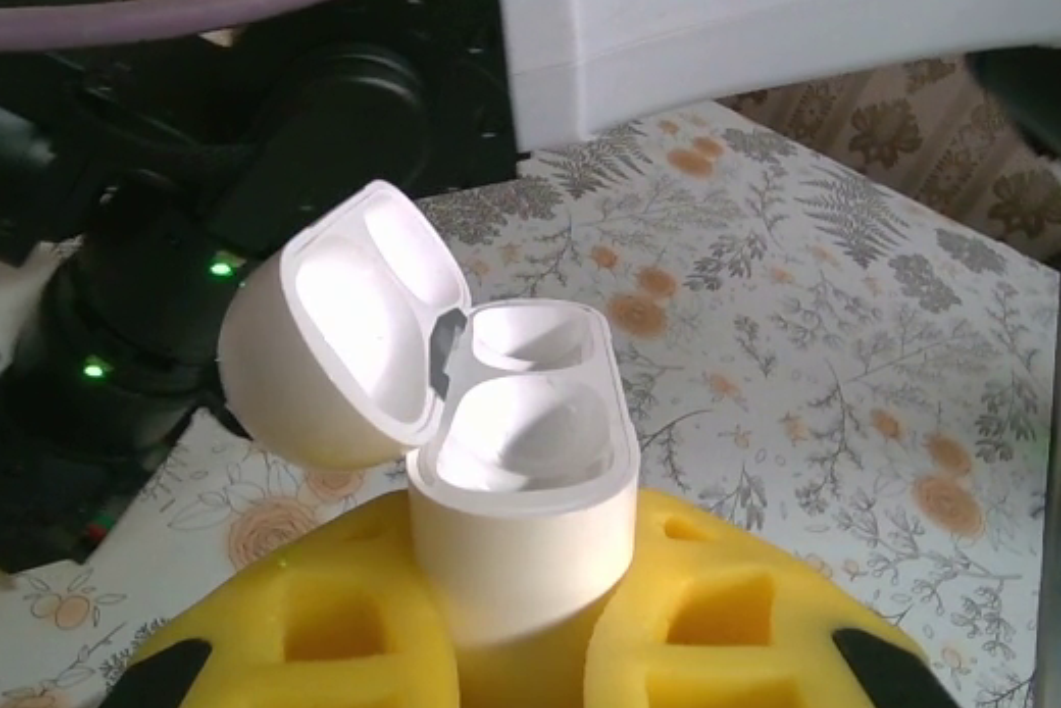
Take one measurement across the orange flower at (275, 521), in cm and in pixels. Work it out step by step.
Actual span ≈ 3.4 cm
Edges: (230, 547), (303, 506)
Span in pixels = √((303 - 230)² + (547 - 506)²) = 84 px
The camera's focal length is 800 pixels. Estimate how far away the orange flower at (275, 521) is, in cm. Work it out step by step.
Distance = focal length × actual span / span in pixels = 800 × 3.4 / 84 = 32.4 cm
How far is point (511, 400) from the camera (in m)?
0.076
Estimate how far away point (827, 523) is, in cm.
41.2
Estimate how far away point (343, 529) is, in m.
0.079
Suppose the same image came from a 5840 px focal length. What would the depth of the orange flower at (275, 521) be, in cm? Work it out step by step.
Distance = focal length × actual span / span in pixels = 5840 × 3.4 / 84 = 236.4 cm
